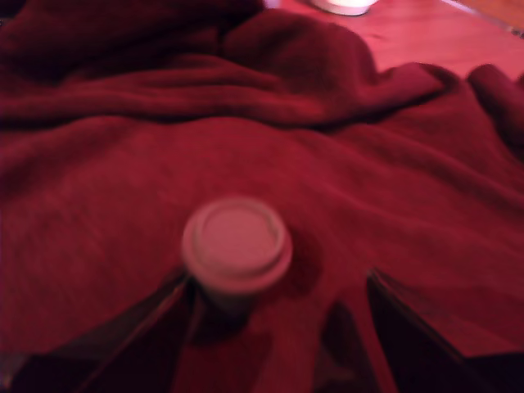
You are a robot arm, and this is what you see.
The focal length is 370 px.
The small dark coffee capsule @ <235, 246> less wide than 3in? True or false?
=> True
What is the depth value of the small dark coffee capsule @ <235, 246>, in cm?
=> Somewhere near 11.5cm.
